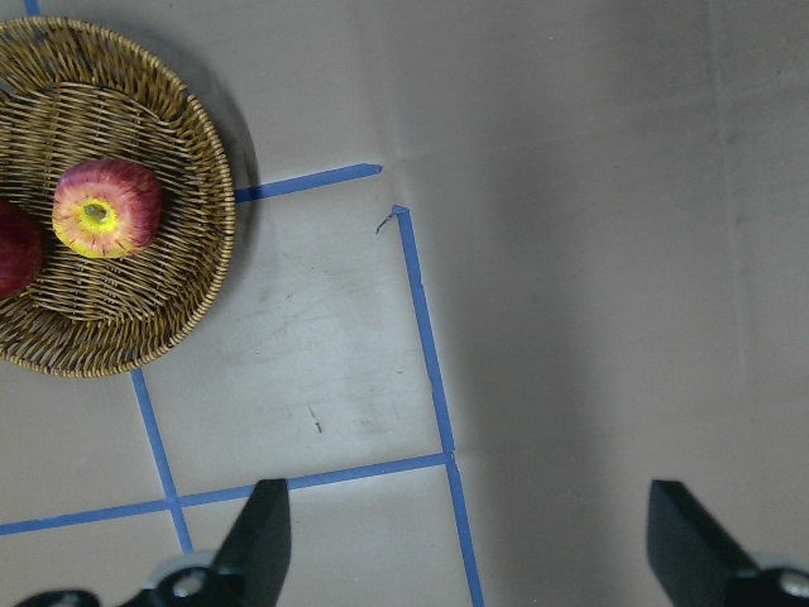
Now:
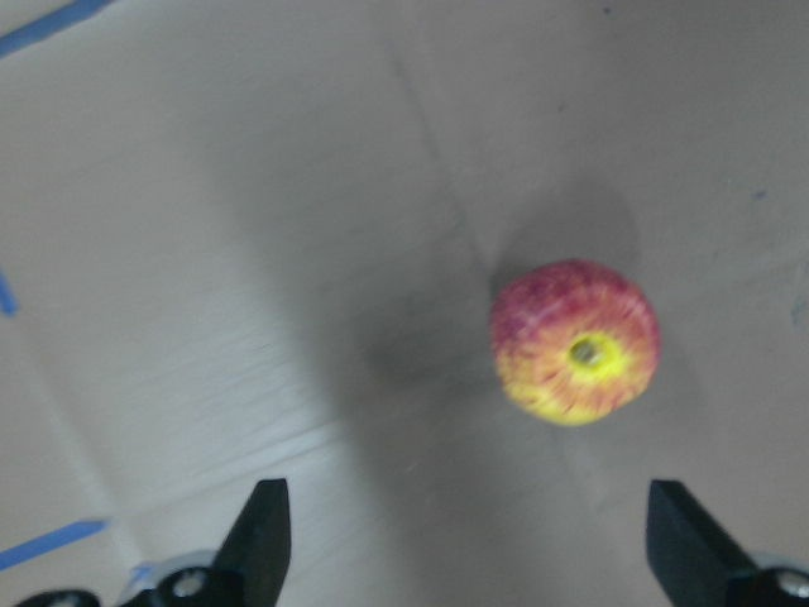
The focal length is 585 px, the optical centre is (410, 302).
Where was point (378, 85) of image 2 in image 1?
out of view
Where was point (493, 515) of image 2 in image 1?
[631, 232]
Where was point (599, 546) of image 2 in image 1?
[699, 273]
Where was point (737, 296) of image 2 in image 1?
out of view
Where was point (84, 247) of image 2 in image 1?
out of view
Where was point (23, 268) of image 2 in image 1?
out of view
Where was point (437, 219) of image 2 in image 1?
out of view
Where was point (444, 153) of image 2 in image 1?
out of view
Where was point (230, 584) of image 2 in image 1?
on the gripper
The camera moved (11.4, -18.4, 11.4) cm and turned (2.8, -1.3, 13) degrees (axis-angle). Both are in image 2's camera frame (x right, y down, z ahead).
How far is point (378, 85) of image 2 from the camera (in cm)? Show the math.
In image 1: out of view, so can't triangulate
Depth ≈ 29.0 cm
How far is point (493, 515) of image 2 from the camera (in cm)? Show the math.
In image 1: (631, 232)
Lens distortion: small
With the camera's turn undone = (631, 232) rotated by (-2.8, 1.3, -13) degrees = (626, 211)
Shift in y = 211 − 515 = -304 px
Pixels from centre = 211 − 302 = -91 px
Depth = (focal length × move down − pixels from centre × move ahead) ÷ shift = (585 × (-18.4) − (-91) × 11.4) ÷ (-304) = (-10764 − (-1037.4)) ÷ (-304) = -9726.6 ÷ (-304) = 32.0 cm
